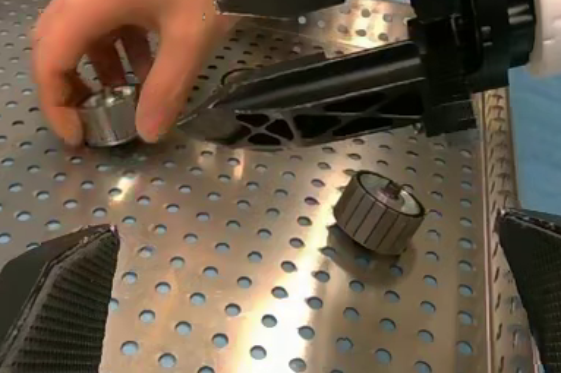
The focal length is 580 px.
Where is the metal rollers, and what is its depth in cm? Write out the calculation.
Pixel: (110, 117)
Edge pixels: (105, 88), (115, 145)
Size in the image = √((115 − 105)² + (145 − 88)²) = 58 px
Real size ≈ 3.0 cm
Depth = focal length × real size / size in the image = 580 × 3.0 / 58 = 30.0 cm
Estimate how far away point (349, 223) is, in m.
0.24
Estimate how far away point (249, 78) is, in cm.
19.2
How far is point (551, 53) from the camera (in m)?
0.15
